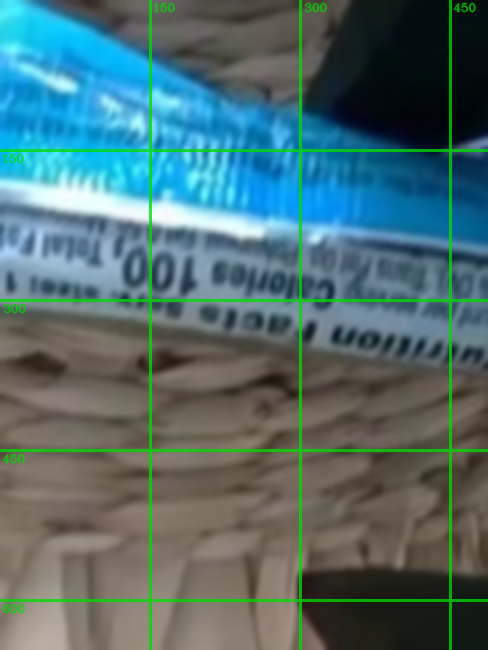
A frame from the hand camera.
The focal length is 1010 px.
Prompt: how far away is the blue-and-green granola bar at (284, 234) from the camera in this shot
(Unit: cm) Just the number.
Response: 9.5

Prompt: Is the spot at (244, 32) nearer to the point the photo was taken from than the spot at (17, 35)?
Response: No

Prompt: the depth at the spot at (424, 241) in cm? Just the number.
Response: 9.8

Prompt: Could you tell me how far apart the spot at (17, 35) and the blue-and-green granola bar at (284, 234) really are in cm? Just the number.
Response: 3.0

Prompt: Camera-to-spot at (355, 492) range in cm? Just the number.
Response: 12.1

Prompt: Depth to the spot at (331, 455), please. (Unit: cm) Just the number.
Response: 12.0

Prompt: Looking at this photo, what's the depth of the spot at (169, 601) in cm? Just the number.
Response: 11.9

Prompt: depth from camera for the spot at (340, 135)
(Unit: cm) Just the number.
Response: 9.8

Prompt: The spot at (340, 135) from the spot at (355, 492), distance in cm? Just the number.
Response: 4.4

